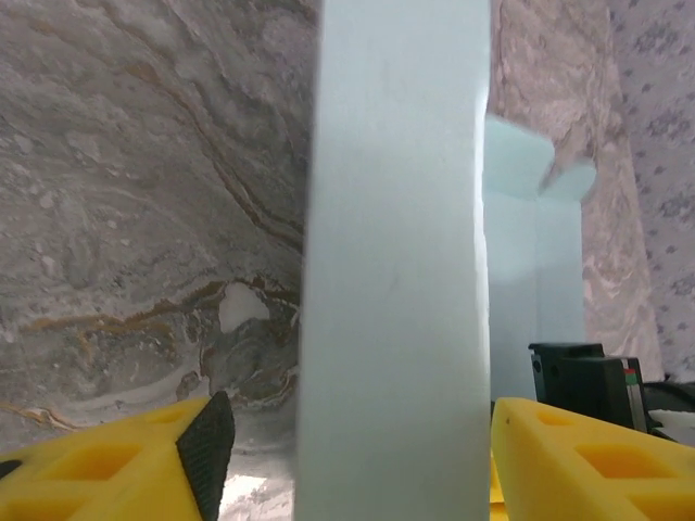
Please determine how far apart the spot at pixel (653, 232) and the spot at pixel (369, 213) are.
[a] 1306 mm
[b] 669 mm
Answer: [b] 669 mm
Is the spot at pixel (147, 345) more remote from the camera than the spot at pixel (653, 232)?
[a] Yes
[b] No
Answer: [b] No
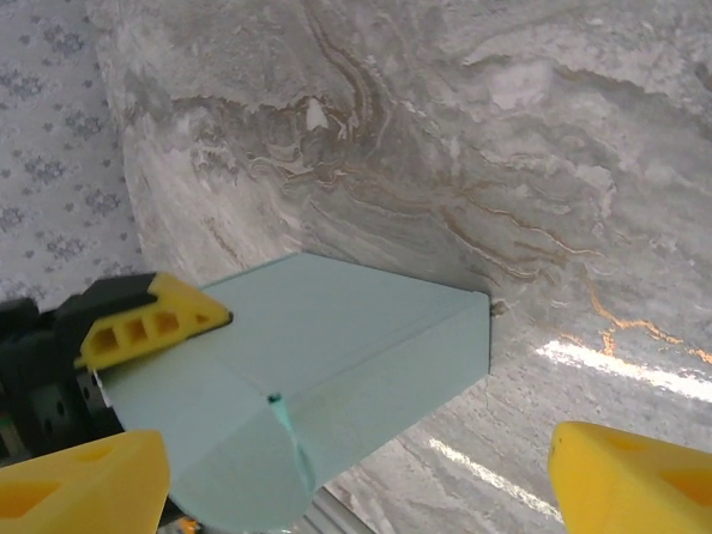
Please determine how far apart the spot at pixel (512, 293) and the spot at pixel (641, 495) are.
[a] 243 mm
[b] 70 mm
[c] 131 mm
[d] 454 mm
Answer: [c] 131 mm
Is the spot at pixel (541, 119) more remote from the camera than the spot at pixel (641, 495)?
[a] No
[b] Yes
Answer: [b] Yes
